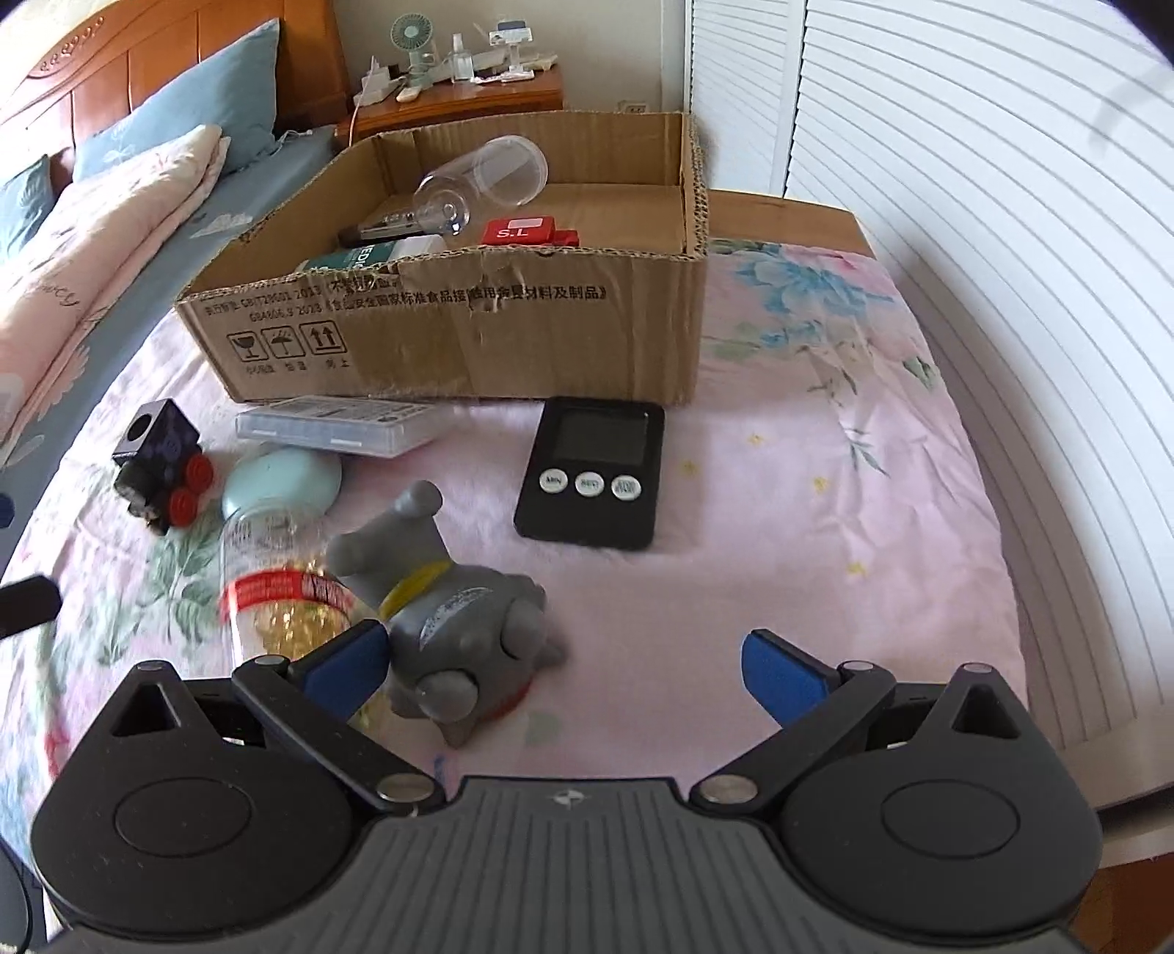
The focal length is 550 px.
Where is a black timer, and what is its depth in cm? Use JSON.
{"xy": [593, 475], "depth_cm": 21.2}
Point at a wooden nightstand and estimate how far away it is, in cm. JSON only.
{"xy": [450, 100], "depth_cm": 86.3}
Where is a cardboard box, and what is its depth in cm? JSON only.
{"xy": [605, 316], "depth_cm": 19.9}
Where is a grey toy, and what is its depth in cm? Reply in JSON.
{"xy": [470, 641], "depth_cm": 13.0}
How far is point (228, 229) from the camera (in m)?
0.67
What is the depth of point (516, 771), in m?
0.16
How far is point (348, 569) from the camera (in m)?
0.15
